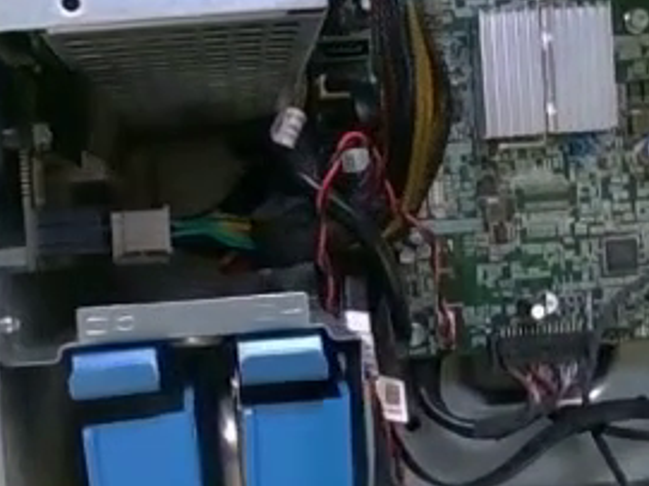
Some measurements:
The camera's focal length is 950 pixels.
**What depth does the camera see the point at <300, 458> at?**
I'd say 18.2 cm.

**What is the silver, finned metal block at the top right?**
It is a heatsink.

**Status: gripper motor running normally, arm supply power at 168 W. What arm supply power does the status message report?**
The arm supply power is reported as 168 W.

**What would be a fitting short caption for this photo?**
Inside an open computer chassis

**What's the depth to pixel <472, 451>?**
It's 33.5 cm away.

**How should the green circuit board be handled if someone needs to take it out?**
Disconnect the power first, then hold it by its edges while grounded against static.

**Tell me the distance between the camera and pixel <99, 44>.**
Estimated at 18.2 cm.

